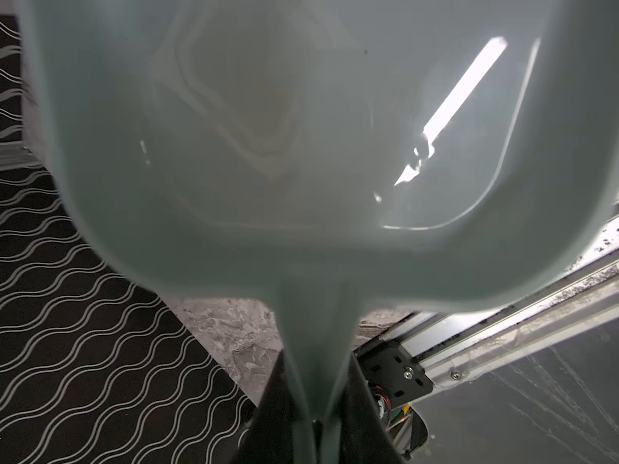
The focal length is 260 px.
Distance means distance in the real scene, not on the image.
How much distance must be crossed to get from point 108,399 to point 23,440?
0.304ft

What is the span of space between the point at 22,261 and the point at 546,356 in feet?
2.602

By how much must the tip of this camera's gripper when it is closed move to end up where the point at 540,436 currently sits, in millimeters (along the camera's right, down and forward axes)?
(242, 156, 180)

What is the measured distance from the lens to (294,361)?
0.065m

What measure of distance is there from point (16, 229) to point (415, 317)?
0.723 metres

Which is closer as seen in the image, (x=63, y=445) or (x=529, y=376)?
(x=529, y=376)

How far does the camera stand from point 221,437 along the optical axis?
0.512 meters

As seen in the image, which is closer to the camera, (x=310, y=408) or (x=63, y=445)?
(x=310, y=408)

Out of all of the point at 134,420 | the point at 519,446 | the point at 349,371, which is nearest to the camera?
the point at 349,371

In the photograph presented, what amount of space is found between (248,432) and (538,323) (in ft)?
0.945

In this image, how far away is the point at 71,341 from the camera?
1.552 feet

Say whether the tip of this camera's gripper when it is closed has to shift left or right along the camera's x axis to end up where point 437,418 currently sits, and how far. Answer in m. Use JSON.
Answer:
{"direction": "right", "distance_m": 0.158}

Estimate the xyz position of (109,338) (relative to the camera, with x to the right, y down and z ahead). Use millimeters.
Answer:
(-368, 182, 505)

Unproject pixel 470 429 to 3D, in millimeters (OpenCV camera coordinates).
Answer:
(192, 219, 313)

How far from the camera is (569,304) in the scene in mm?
222

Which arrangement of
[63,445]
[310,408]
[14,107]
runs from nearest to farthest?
[310,408] < [63,445] < [14,107]

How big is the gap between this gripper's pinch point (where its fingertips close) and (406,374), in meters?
0.286

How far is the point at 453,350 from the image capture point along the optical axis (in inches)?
11.38

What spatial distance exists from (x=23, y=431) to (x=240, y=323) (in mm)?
309

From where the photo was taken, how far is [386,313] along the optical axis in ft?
1.031

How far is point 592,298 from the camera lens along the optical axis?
0.213m

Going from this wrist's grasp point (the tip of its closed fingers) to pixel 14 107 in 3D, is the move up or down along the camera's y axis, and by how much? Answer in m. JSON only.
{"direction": "up", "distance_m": 0.277}

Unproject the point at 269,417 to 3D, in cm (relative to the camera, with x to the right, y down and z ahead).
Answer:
(-1.0, 4.5, 7.1)

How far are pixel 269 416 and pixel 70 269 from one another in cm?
64.9

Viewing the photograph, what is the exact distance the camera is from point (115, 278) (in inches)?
22.39

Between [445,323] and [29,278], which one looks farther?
[29,278]

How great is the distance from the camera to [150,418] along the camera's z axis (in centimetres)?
47.3
